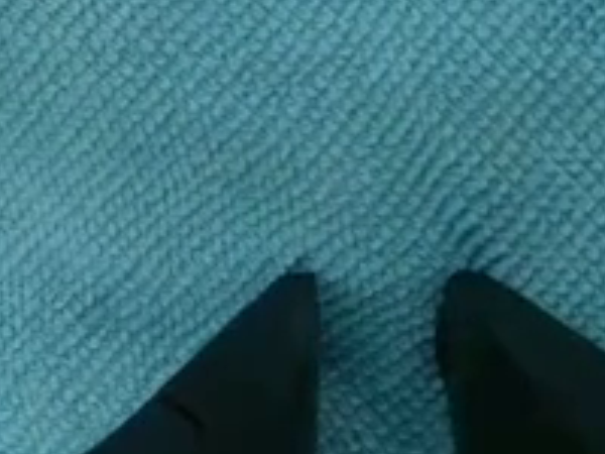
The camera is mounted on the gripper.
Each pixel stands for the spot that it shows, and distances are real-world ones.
Input: Give me the direct distance from the spot at (128, 246) to the spot at (80, 189). Answer in a sentence.
Output: Taking depth into account, the spot at (128, 246) and the spot at (80, 189) are 0.3 inches apart.
Input: Could you estimate how far the spot at (340, 22) is from the camera? Answer in a sentence.
Output: The spot at (340, 22) lies at roughly 4.1 inches from the camera.
Input: Distance of the spot at (164, 316) from the lens? Answer in a sentence.
Output: The z-distance from the camera to the spot at (164, 316) is 4.4 inches.
Input: Range to the spot at (128, 246)? Answer in a sentence.
Output: From the viewpoint of this photo, the spot at (128, 246) is 4.4 inches away.
Input: what's the real distance the spot at (164, 316) to the spot at (322, 201)
Answer in a sentence.
Output: The segment joining the spot at (164, 316) and the spot at (322, 201) has a length of 0.9 inches.
Input: what is distance of the spot at (382, 80) to the camera
Answer in a sentence.
Output: From the lens, the spot at (382, 80) is about 4.1 inches away.
Input: Report the depth value at the spot at (322, 201). Answer in a sentence.
Output: The estimated depth of the spot at (322, 201) from the camera is 4.3 inches.
Input: Estimate depth: the spot at (461, 264). Answer in a sentence.
Output: Relative to the camera, the spot at (461, 264) sits at a depth of 4.2 inches.
